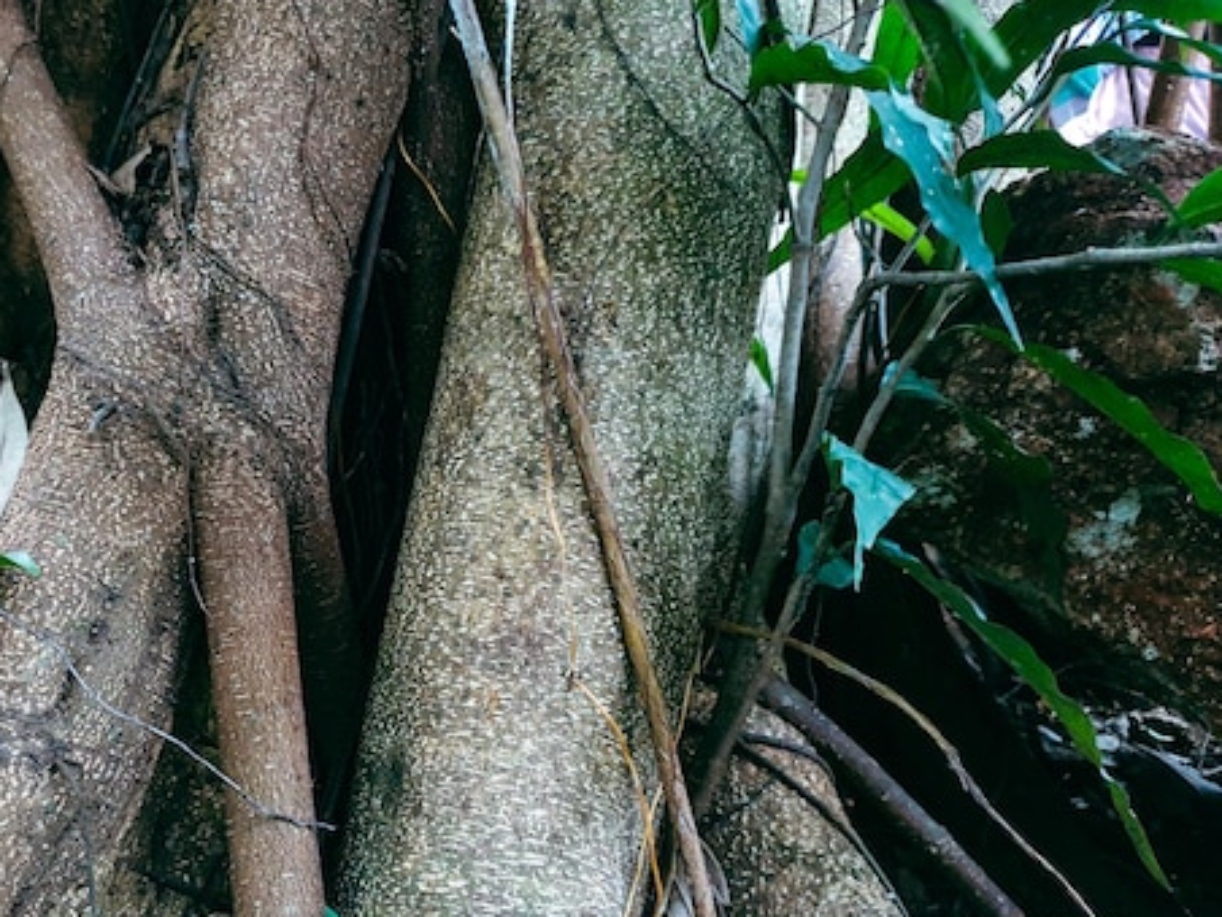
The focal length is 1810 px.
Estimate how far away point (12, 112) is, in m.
1.065
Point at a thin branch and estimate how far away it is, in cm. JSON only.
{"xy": [923, 831], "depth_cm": 116.1}
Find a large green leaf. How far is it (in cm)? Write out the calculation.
Position in the image: (1039, 685)
Edges: (888, 542), (1169, 888)
Apparent span = sqrt((1169 - 888)**2 + (888 - 542)**2) = 446 px
True span ~ 24.8 cm
Distance from the camera = focal length * true span / apparent span = 1810 * 24.8 / 446 = 100.6 cm
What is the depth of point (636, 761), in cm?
100.1
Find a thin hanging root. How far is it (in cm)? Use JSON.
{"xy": [271, 793], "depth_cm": 94.6}
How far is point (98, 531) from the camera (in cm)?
96.0
